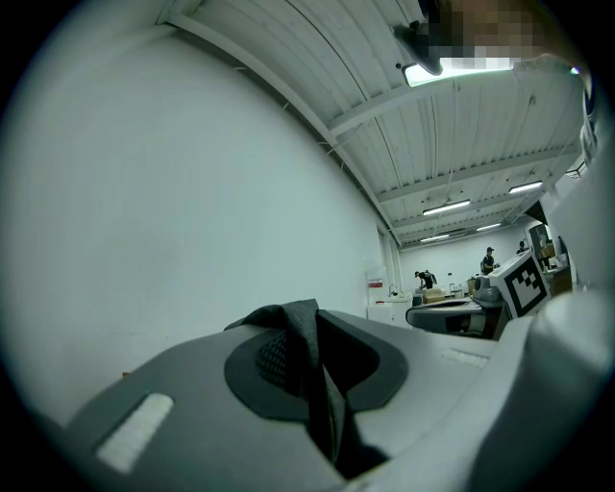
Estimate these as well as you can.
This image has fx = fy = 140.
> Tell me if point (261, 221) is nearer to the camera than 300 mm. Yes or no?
No.
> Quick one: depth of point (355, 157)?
1783 mm.
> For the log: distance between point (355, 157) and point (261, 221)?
1768 mm.
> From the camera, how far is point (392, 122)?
1233 mm.
